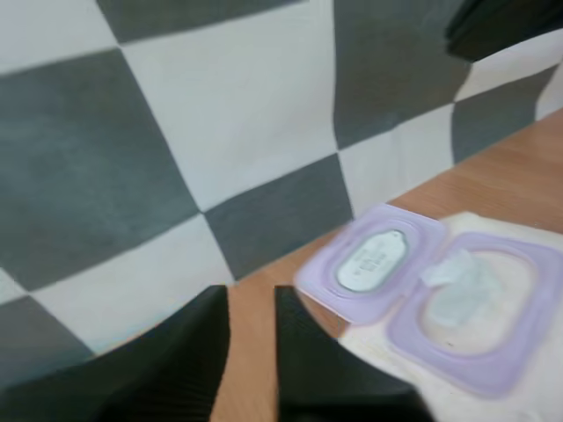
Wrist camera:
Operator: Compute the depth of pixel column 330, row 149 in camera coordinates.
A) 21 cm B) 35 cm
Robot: B)
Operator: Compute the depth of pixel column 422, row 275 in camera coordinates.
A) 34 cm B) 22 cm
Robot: B)
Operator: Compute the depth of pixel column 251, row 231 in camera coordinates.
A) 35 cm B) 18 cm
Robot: A)
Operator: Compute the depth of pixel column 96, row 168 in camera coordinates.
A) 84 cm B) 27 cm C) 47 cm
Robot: B)
